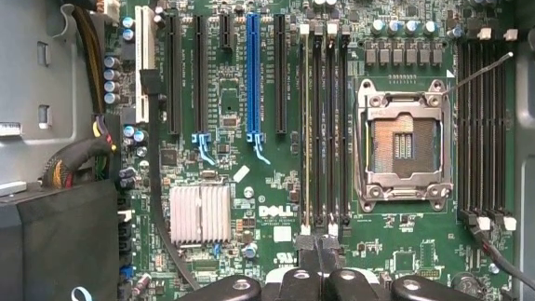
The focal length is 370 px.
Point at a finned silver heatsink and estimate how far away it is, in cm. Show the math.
Position in the image: (199, 208)
Endpoints: (171, 215), (230, 213)
Size in pixels = √((230 - 171)² + (215 - 213)²) = 59 px
Real size ≈ 4.4 cm
Distance = focal length × real size / size in pixels = 370 × 4.4 / 59 = 27.6 cm
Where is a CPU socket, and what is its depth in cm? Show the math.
Position in the image: (402, 139)
Endpoints: (402, 92), (403, 200)
Size in pixels = √((403 - 402)² + (200 - 92)²) = 108 px
Real size ≈ 8.3 cm
Distance = focal length × real size / size in pixels = 370 × 8.3 / 108 = 28.4 cm
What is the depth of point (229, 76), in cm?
28.4
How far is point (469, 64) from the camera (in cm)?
28.7
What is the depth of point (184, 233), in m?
0.27
